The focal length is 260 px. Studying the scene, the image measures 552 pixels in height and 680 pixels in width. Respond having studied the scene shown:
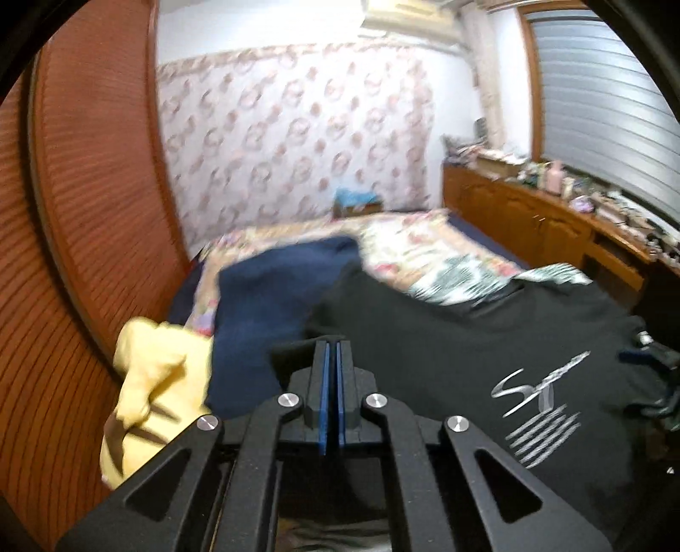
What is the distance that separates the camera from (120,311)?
1.731ft

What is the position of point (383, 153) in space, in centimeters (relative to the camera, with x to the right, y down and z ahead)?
(40.9, -108.5, 192.9)

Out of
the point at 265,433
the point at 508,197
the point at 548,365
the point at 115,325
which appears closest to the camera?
the point at 265,433

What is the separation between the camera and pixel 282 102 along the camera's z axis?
5.140 ft

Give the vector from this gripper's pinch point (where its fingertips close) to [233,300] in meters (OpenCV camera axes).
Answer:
(-0.100, -0.020, 0.124)

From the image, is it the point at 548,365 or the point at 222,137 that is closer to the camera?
the point at 548,365

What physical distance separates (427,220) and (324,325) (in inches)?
56.49

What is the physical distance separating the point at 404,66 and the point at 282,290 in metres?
2.314

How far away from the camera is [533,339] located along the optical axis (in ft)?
0.925

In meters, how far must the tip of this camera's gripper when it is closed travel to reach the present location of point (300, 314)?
0.101

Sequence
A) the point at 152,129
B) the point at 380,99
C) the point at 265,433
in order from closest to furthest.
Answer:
the point at 265,433, the point at 152,129, the point at 380,99

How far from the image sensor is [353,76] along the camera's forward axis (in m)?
1.548

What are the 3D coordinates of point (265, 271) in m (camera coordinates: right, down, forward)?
(-0.068, -0.015, 0.260)

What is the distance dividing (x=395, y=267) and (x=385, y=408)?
3.120 ft

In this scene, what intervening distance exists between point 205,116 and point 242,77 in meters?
0.394

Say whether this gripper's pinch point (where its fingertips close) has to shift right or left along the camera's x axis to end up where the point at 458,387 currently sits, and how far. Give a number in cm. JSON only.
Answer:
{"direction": "right", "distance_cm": 13.1}

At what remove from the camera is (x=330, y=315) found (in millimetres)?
187

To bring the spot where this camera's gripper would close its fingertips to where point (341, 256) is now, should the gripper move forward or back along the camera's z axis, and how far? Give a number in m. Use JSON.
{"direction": "forward", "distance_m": 0.147}

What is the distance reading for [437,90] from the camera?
5.561 ft

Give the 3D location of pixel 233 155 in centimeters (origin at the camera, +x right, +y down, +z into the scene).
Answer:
(-73.4, -97.4, 168.2)

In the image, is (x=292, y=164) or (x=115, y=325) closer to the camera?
(x=115, y=325)

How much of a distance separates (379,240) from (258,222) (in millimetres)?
1163

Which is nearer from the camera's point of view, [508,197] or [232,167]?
[508,197]

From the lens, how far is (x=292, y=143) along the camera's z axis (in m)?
1.753

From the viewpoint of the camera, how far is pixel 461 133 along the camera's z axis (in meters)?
1.940

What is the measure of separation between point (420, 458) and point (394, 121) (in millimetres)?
2280

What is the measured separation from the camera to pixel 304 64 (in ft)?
4.686
